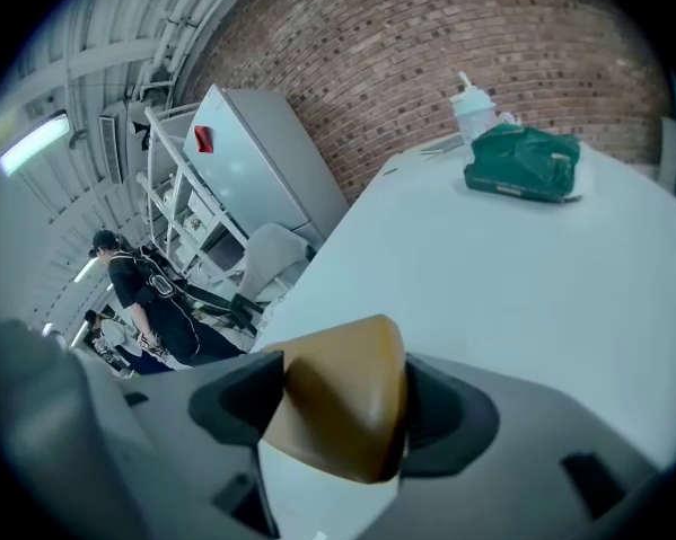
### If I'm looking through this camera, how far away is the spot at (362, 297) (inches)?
Roughly 7.0 in.

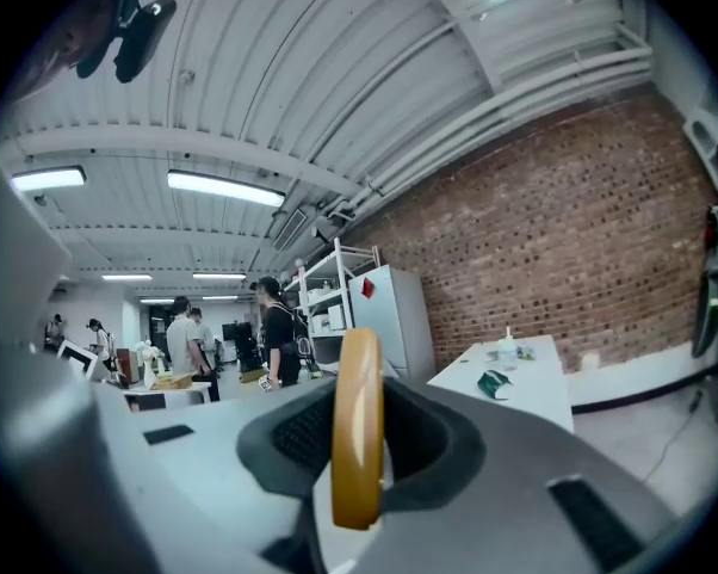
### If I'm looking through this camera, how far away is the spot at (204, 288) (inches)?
Roughly 186.7 in.

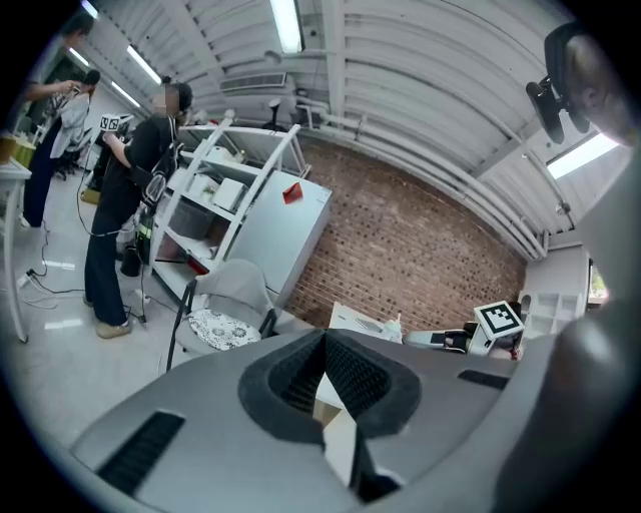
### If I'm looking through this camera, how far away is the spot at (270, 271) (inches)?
Roughly 41.9 in.

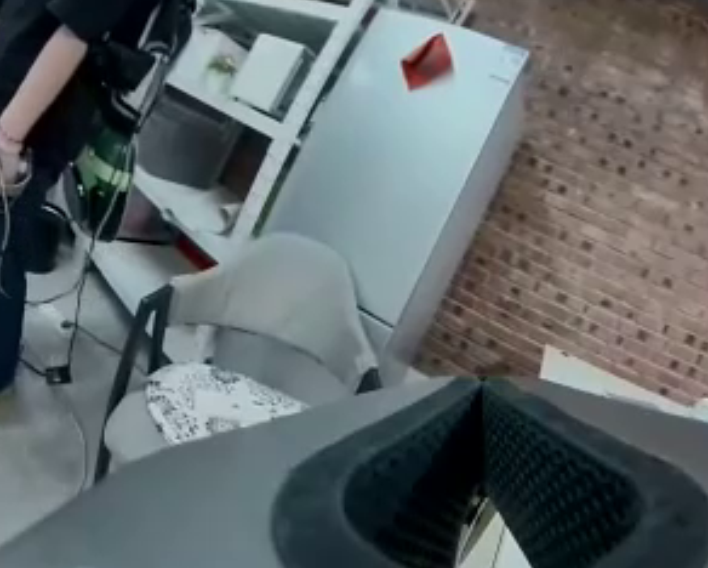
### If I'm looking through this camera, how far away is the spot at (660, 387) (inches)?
Roughly 45.6 in.

